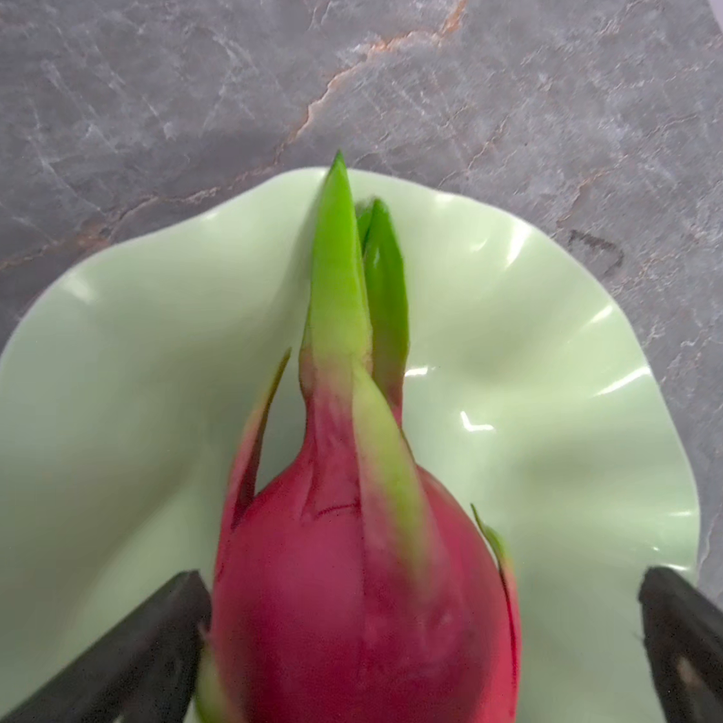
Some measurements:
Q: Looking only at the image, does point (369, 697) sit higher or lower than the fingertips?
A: Lower.
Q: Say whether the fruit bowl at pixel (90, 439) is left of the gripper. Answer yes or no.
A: Yes.
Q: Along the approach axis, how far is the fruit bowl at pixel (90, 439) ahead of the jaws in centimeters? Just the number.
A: 3.1
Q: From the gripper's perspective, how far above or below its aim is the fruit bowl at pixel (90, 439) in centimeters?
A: up: 1.7
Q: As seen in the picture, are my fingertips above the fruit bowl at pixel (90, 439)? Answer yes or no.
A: No.
